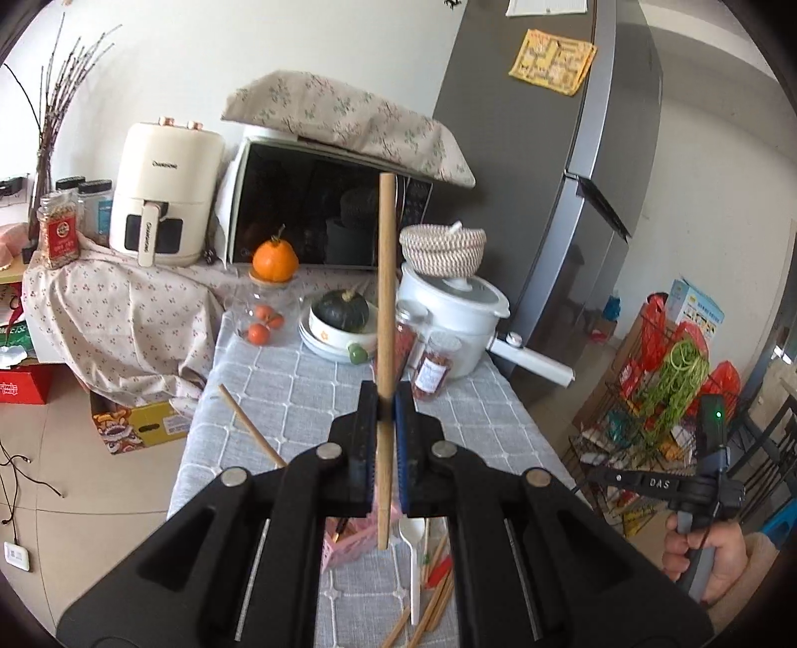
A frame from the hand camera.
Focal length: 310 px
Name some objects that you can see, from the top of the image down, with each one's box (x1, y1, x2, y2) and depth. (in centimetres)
1. gray refrigerator: [427, 0, 662, 366]; 61.5 cm
2. white air fryer: [110, 117, 224, 267]; 43.1 cm
3. black microwave oven: [214, 137, 433, 268]; 58.6 cm
4. woven basket: [399, 224, 487, 278]; 55.6 cm
5. orange pumpkin: [252, 225, 299, 283]; 48.6 cm
6. white electric pot: [397, 263, 574, 386]; 53.1 cm
7. dark green pumpkin: [312, 290, 370, 333]; 56.4 cm
8. red tomato: [254, 305, 275, 322]; 59.2 cm
9. red tomato: [247, 323, 270, 346]; 53.3 cm
10. glass spice jar: [411, 330, 462, 401]; 50.8 cm
11. pink plastic basket: [321, 502, 401, 572]; 21.5 cm
12. white plastic spoon: [398, 516, 426, 626]; 30.3 cm

